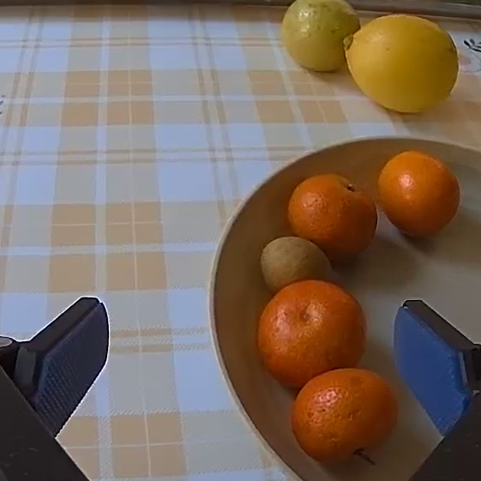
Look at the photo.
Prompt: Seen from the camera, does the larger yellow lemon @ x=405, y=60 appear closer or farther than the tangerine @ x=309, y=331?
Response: farther

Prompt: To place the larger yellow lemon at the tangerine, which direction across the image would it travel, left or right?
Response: left

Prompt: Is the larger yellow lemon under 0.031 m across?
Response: no

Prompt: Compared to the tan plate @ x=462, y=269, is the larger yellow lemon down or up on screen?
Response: up

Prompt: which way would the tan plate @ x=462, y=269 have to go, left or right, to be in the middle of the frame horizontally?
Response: left

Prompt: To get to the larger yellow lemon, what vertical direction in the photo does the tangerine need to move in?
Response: up

